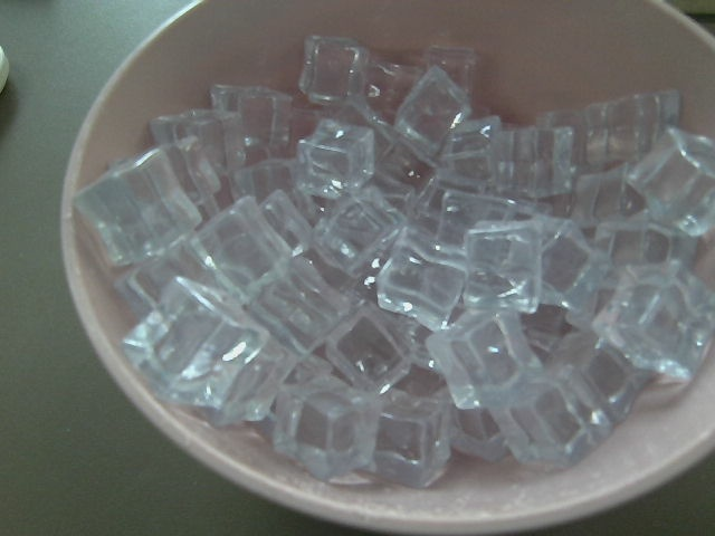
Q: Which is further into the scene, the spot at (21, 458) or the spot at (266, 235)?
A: the spot at (21, 458)
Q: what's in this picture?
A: a pale pink bowl full of clear, ice-like cubes sits on a dark grey surface.
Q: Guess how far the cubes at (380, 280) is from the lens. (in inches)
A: 6.9 inches
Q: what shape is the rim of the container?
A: the rim is round.
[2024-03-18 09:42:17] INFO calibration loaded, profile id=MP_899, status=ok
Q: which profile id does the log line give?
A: the profile id is MP_899.
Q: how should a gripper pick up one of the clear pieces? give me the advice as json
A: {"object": "clear cube", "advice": "choose one on top of the pile, grip it gently by two opposite sides and lift straight up"}
